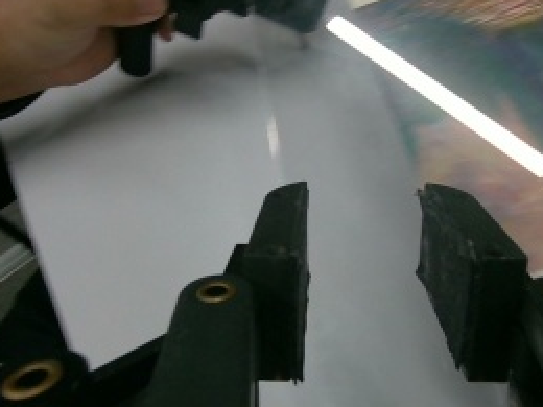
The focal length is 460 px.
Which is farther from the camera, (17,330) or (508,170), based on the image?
(17,330)

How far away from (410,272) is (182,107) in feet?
0.657

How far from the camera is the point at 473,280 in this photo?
74mm

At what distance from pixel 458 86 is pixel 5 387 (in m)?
0.226

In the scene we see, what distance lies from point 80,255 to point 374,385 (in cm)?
17.0

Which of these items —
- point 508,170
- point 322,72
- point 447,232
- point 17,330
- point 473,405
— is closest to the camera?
point 447,232

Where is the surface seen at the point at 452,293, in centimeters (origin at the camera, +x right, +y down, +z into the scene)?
(3.4, 1.7, 8.3)

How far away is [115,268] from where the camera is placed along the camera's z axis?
0.235 metres

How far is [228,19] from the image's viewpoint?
37.9 centimetres

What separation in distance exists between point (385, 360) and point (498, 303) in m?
0.088

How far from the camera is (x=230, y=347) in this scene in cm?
6.3

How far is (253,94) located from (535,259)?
195mm

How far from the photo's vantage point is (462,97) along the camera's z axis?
0.221 metres

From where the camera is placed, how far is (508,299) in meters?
0.074

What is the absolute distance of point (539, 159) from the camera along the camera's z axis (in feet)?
0.595

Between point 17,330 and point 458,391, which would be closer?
point 458,391

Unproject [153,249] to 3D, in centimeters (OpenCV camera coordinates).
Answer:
(-5.7, 2.2, 23.3)

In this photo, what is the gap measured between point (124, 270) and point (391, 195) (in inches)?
5.27

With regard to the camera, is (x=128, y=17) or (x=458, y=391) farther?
(x=128, y=17)

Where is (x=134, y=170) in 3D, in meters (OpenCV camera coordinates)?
(-0.081, -0.020, 0.284)

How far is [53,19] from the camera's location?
0.861 feet

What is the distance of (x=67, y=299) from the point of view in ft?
0.765

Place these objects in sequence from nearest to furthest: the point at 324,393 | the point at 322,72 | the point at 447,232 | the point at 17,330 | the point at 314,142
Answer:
1. the point at 447,232
2. the point at 324,393
3. the point at 314,142
4. the point at 322,72
5. the point at 17,330
